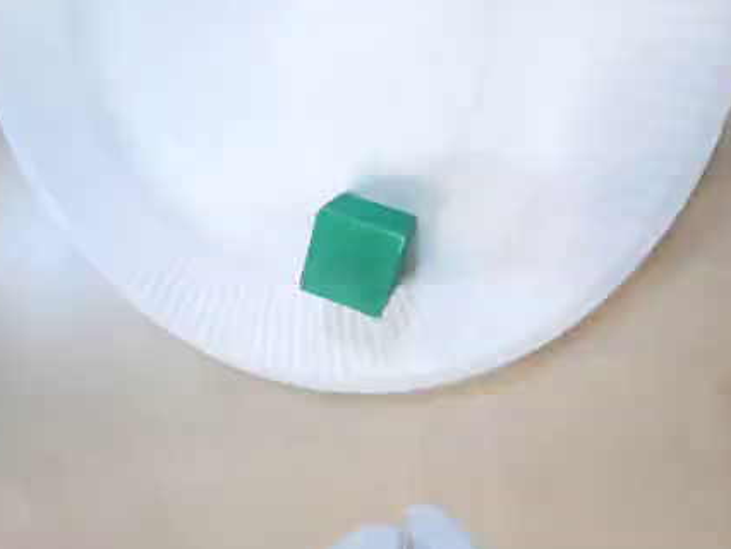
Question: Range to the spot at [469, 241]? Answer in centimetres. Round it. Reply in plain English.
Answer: The spot at [469, 241] appears at a camera distance of 16 centimetres.

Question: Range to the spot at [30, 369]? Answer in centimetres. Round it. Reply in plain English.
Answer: The spot at [30, 369] appears at a camera distance of 22 centimetres.

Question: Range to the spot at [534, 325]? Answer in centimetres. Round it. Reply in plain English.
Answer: The spot at [534, 325] appears at a camera distance of 16 centimetres.

